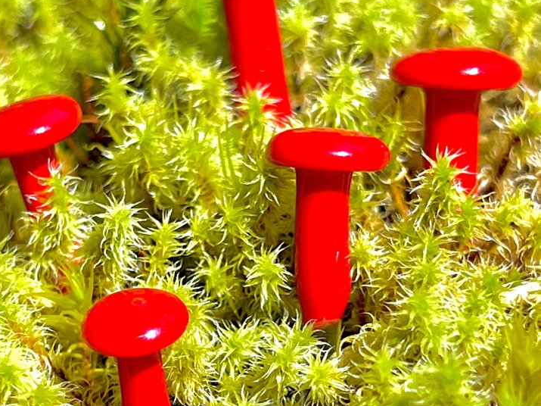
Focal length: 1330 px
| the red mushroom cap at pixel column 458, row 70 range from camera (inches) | 8 |
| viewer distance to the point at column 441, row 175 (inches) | 8 |
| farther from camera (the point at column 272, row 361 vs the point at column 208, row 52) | point at column 208, row 52 |
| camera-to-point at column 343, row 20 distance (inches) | 9 |
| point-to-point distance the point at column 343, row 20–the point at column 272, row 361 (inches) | 3 |
